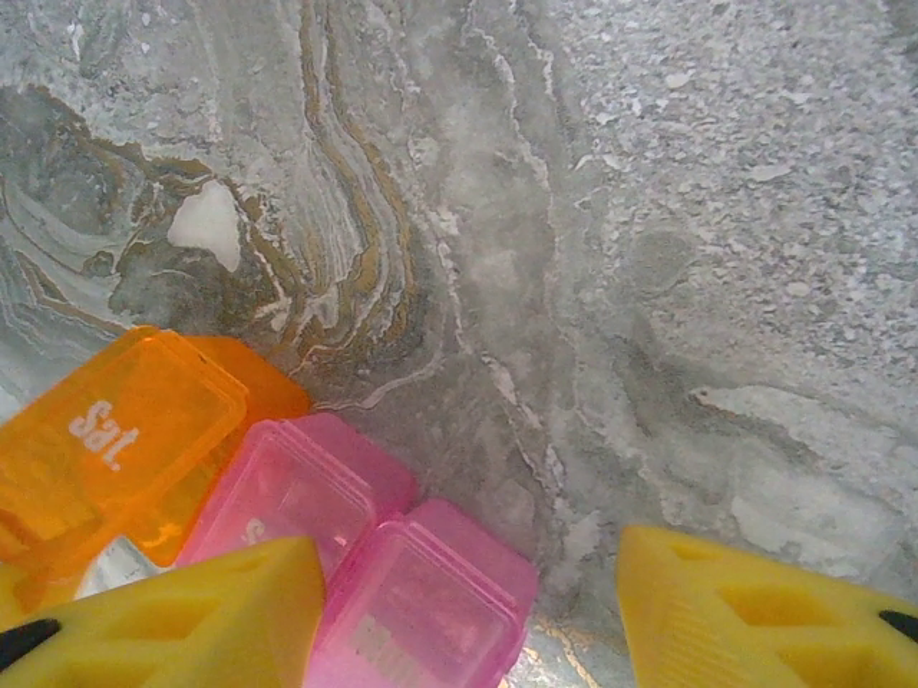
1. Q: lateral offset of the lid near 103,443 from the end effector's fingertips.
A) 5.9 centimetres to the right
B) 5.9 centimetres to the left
B)
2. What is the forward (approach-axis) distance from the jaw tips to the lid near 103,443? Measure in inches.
0.2 inches
